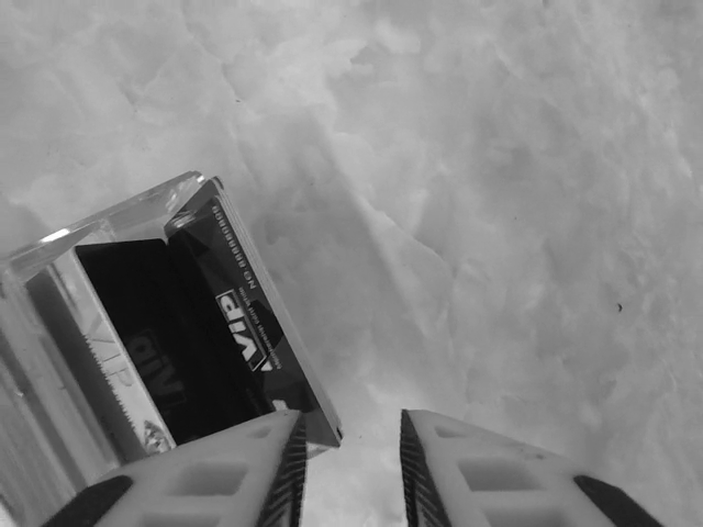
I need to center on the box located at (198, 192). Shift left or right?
Left
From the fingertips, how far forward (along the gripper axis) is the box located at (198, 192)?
Around 2.6 inches
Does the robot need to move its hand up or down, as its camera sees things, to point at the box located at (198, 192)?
Up
